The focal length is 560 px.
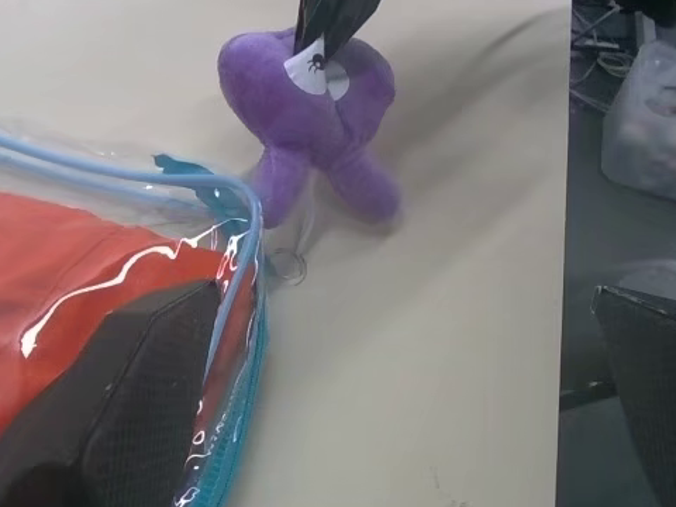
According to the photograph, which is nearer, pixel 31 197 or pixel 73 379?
pixel 73 379

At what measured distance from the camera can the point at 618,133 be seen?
1067 mm

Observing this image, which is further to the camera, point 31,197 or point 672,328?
point 31,197

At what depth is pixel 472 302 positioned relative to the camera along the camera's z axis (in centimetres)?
26.5

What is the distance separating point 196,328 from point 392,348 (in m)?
0.165

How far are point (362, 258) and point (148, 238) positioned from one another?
9.8cm

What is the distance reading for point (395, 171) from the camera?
0.309m

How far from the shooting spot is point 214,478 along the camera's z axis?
0.195 m

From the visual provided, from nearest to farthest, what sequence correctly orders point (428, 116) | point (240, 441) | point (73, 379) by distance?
1. point (73, 379)
2. point (240, 441)
3. point (428, 116)

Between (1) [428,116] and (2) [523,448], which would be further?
(1) [428,116]

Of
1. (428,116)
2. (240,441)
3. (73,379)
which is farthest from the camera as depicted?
(428,116)

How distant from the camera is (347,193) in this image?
0.909ft

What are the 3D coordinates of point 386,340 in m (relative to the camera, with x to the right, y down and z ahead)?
(0.022, 0.039, 0.249)

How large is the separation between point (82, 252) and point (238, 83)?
0.312 feet

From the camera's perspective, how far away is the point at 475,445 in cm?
22.7

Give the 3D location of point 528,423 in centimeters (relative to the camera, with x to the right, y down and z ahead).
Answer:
(8.3, 7.4, 23.4)

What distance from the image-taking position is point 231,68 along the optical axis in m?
0.241

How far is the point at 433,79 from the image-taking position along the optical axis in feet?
1.184

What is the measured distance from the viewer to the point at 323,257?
27.1cm

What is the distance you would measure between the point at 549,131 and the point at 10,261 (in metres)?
0.297

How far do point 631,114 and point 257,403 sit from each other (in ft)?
3.446

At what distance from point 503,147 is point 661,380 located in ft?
0.884

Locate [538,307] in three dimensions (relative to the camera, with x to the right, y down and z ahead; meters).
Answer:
(0.098, 0.027, 0.266)
